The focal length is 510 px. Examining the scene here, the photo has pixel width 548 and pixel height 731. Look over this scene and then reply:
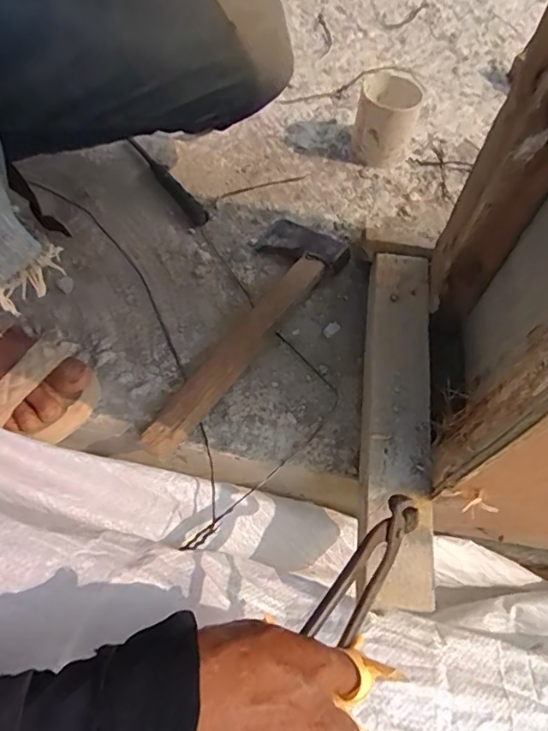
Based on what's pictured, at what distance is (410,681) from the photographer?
0.396 metres

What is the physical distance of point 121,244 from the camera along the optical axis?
23.79 inches

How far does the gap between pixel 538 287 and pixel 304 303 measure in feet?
0.831

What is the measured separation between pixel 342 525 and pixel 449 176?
18.15 inches

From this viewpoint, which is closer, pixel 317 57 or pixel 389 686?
pixel 389 686

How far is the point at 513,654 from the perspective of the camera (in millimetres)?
437

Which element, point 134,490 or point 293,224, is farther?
point 293,224

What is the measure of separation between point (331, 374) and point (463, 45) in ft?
2.066

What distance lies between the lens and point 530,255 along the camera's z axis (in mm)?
397

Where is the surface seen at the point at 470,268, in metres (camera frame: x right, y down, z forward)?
(0.176, -0.087, 0.454)

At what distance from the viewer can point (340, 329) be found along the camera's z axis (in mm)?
555

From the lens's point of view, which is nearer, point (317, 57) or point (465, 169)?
point (465, 169)

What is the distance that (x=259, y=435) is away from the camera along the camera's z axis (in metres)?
0.496

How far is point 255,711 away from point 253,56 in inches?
20.00

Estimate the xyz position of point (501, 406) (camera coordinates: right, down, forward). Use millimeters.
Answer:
(142, 25, 316)

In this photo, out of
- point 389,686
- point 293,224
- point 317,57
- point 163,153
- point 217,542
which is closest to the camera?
point 389,686

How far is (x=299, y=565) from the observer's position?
51.3 centimetres

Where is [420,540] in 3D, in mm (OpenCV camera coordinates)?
(122, 145, 419)

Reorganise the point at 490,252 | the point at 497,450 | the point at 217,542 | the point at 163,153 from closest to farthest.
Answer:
the point at 497,450 < the point at 490,252 < the point at 217,542 < the point at 163,153

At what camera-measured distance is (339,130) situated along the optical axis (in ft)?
2.272

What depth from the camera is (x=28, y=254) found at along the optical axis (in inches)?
9.57

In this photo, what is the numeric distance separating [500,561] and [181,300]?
1.539 feet

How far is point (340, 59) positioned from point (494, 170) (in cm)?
52.3
